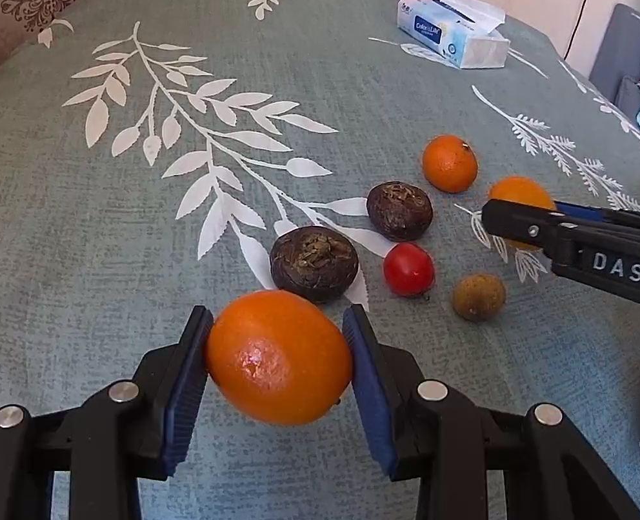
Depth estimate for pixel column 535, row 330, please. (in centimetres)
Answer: Looks like 20.3 cm.
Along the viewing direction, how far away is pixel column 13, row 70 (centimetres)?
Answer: The camera is 25.4 cm from pixel column 13, row 70.
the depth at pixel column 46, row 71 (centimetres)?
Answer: About 26.2 cm.
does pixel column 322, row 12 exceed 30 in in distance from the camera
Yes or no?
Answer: no
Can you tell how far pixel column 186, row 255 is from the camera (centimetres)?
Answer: Approximately 19.5 cm.
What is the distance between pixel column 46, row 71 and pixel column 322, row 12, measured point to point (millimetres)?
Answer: About 332 mm, straight-line.
